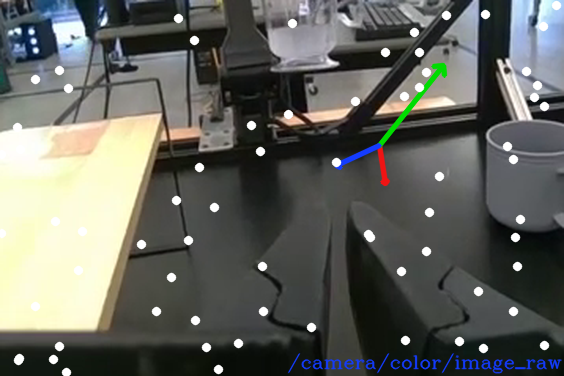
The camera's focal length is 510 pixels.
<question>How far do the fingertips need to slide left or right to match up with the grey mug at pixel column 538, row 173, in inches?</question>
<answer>right by 8.3</answer>
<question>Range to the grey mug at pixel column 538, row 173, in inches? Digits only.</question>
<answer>18.1</answer>
